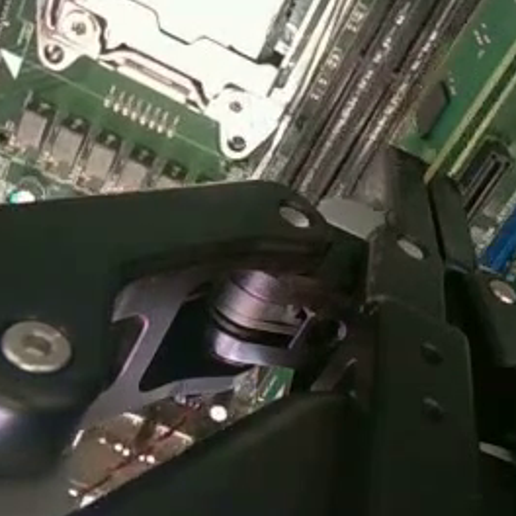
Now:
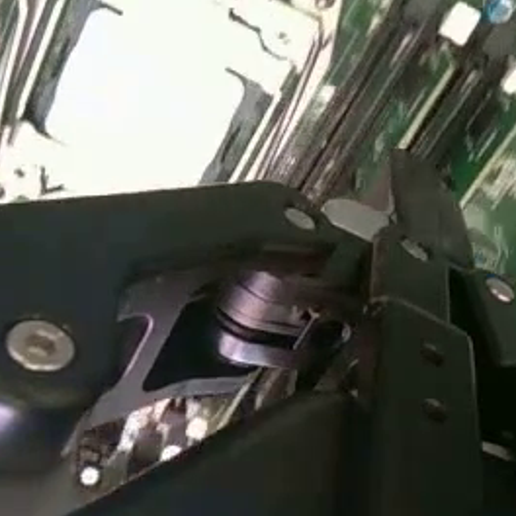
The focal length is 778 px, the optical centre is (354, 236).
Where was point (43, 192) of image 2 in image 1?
[103, 52]
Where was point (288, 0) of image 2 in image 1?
out of view
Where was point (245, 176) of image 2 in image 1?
[311, 31]
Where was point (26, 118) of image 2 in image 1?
out of view
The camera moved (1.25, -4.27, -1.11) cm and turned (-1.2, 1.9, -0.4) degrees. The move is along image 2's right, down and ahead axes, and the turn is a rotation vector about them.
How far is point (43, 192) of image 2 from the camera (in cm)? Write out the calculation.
Same point in image 1: (103, 52)
Lens distortion: small
Without the rotation = (103, 52) rotated by (1.2, -1.9, 0.4) degrees = (74, 31)
Shift in y = 31 - 192 = -161 px
Pixels from centre = 31 - 236 = -205 px
Depth = (focal length · move down - pixels from centre · move ahead) / shift = (778 · (-4.27) - (-205) · (-1.11)) / (-161) = (-3322.06 - 227.55) / (-161) = -3549.61 / (-161) = 22.0 cm
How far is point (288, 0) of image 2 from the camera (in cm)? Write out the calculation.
Same point in image 1: out of view, so can't triangulate
Depth by eye ≈ 19.6 cm
